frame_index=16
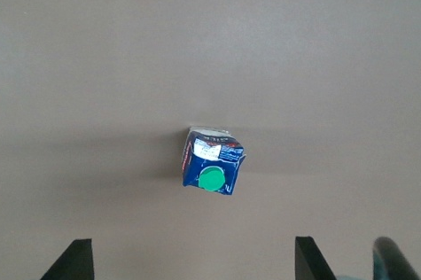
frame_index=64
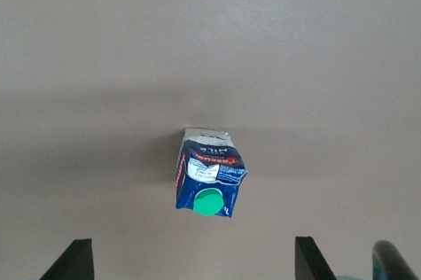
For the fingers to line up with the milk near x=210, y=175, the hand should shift 6mm to the right.
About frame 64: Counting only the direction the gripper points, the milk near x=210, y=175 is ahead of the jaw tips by 215mm.
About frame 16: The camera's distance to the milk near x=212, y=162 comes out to 440mm.
